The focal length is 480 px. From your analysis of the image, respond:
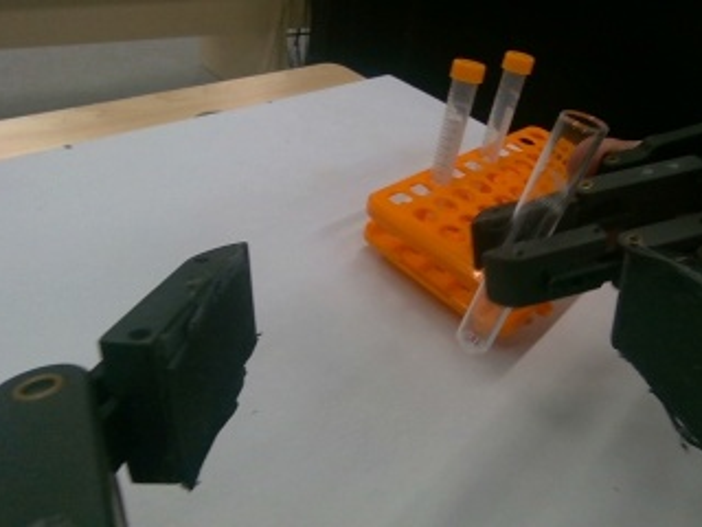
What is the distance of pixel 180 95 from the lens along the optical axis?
1.766 feet

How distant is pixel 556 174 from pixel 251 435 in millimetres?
182

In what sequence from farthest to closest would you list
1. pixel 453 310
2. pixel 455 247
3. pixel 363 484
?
1. pixel 453 310
2. pixel 455 247
3. pixel 363 484

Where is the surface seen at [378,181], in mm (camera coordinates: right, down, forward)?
(25, -73, 424)

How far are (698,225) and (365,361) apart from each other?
182 millimetres

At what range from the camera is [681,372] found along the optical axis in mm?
78

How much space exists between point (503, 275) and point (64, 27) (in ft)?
5.410

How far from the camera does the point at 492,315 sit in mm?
168

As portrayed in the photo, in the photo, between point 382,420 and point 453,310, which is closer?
point 382,420

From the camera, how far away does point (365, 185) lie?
16.35 inches

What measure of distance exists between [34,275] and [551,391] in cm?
31.3

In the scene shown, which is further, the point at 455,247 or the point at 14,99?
the point at 14,99

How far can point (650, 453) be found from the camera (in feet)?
0.831

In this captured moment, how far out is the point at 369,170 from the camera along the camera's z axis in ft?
1.428

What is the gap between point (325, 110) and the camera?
51.4 cm

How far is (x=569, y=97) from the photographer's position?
101.9 cm

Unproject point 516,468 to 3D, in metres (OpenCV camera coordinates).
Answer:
(0.085, 0.105, 0.238)
